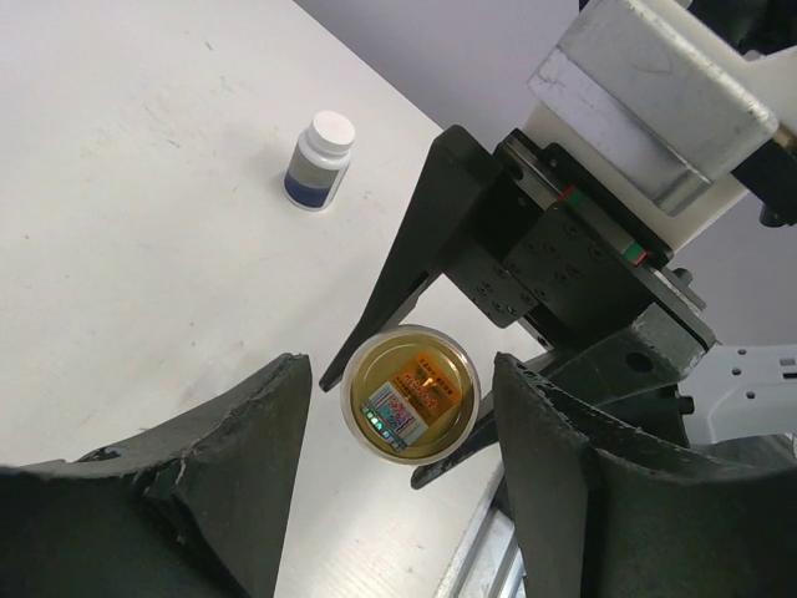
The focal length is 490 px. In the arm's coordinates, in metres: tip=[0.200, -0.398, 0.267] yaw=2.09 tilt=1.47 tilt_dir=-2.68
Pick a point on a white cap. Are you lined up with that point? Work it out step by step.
White cap: at (330, 131)
Spot straight below the gripper: (399, 363)
Gap right in the image ≈ 0.000 m
Gap up in the image ≈ 0.281 m
Image right, in the arm's axes = (cos(yaw), sin(yaw)) = (cos(2.09), sin(2.09)) = (-0.496, 0.868)
Image up, in the arm's axes = (-sin(yaw), cos(yaw)) = (-0.868, -0.496)
Move = gap right × image right + gap up × image up = 0.000 × (-0.496, 0.868) + 0.281 × (-0.868, -0.496) = (-0.244, -0.139) m
New position = tip + move = (0.200, -0.398) + (-0.244, -0.139) = (-0.044, -0.537) m
Length of the move = √((-0.244)² + (-0.139)²) = 0.281 m
Lined up (within 0.02 m)? 0.281 ≥ 0.02, so no
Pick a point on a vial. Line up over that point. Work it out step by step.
Vial: at (321, 155)
Spot straight below the gripper: (399, 363)
Gap right in the image ≈ -0.001 m
Gap up in the image ≈ 0.269 m
Image right, in the arm's axes = (cos(yaw), sin(yaw)) = (cos(2.09), sin(2.09)) = (-0.496, 0.868)
Image up, in the arm's axes = (-sin(yaw), cos(yaw)) = (-0.868, -0.496)
Move = gap right × image right + gap up × image up = -0.001 × (-0.496, 0.868) + 0.269 × (-0.868, -0.496) = (-0.233, -0.134) m
New position = tip + move = (0.200, -0.398) + (-0.233, -0.134) = (-0.033, -0.532) m
Length of the move = √((-0.233)² + (-0.134)²) = 0.269 m
Lined up already (within 0.02 m)? 0.269 ≥ 0.02, so no
